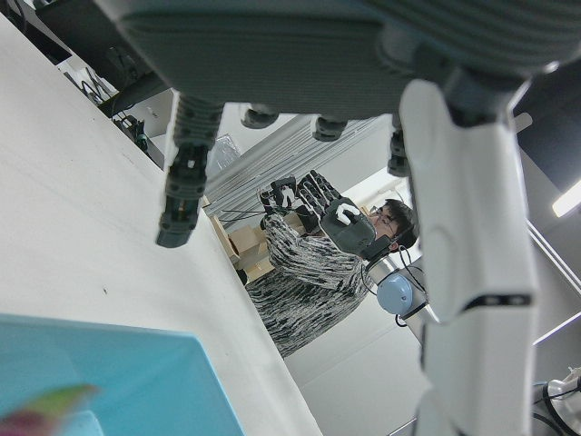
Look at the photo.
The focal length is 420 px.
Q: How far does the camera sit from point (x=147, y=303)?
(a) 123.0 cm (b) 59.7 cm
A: b
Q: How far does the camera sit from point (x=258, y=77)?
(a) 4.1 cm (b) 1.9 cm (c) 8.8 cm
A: c
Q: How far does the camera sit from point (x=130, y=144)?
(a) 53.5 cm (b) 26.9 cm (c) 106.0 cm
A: c
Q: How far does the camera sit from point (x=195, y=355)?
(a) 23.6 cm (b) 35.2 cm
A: b
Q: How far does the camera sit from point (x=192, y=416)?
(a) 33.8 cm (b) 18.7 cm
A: a
